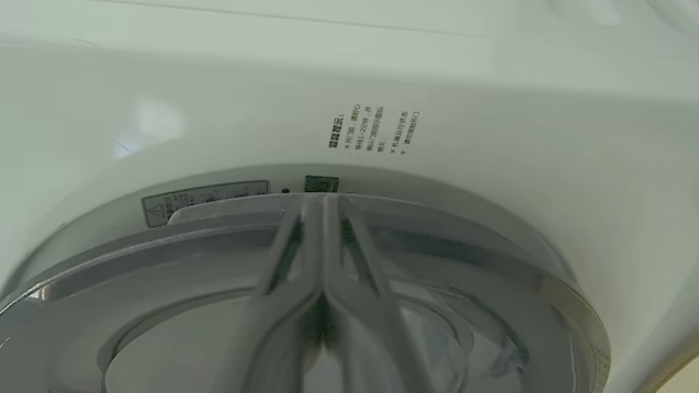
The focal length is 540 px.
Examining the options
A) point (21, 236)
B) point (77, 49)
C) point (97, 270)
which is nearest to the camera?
point (77, 49)

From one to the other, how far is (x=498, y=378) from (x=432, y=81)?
243mm

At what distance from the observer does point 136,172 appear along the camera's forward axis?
0.27 m

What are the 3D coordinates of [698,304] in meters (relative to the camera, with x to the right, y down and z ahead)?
(0.254, 0.079, 0.418)

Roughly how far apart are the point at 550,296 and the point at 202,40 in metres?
0.23

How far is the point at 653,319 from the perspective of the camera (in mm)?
426

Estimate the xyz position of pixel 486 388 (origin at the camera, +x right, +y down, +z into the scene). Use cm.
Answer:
(10.0, 14.1, 41.6)

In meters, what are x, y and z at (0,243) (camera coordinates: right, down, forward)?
(-0.202, 0.028, 0.298)

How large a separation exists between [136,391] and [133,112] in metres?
0.26

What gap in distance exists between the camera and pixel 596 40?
1.051 feet

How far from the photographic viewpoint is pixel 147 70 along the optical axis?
0.24 meters

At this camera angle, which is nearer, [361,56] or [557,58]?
[361,56]

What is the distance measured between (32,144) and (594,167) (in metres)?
0.30

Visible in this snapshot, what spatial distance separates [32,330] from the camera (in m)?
0.29

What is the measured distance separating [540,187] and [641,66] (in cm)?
8.6

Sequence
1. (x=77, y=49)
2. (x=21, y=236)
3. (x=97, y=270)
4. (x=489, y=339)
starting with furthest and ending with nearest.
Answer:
1. (x=489, y=339)
2. (x=21, y=236)
3. (x=97, y=270)
4. (x=77, y=49)

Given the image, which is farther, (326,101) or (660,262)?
(660,262)

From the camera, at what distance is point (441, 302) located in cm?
32.7

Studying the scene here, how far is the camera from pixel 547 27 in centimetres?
31.9

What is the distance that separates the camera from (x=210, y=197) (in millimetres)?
292

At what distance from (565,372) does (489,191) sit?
0.15m

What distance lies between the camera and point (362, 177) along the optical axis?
292 mm
